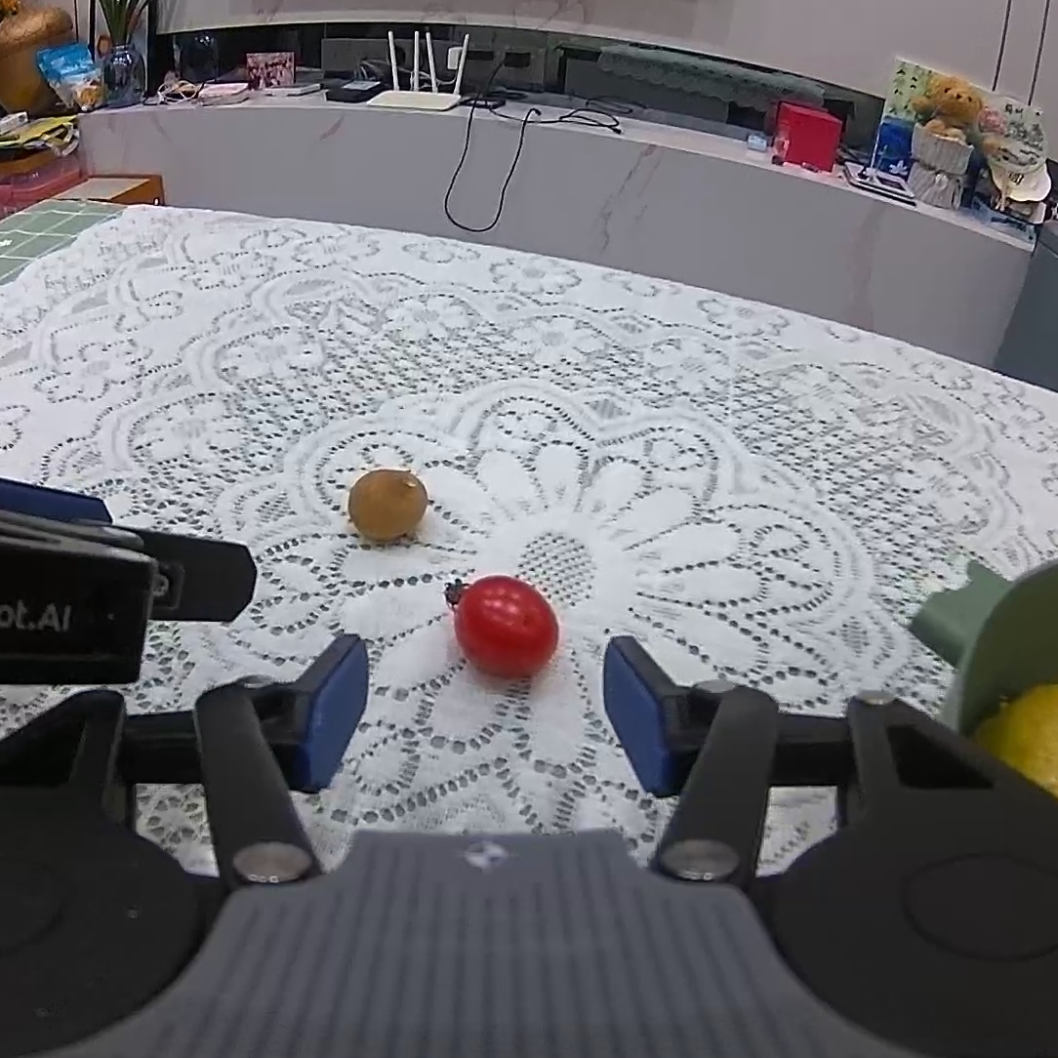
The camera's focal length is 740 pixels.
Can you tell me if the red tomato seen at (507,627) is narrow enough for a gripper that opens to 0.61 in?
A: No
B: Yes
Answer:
A
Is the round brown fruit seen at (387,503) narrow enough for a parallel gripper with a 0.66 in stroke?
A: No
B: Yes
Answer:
A
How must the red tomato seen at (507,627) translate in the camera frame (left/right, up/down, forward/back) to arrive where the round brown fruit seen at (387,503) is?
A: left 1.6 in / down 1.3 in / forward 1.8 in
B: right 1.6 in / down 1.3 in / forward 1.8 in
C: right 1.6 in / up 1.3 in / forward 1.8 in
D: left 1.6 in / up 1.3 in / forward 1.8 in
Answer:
D
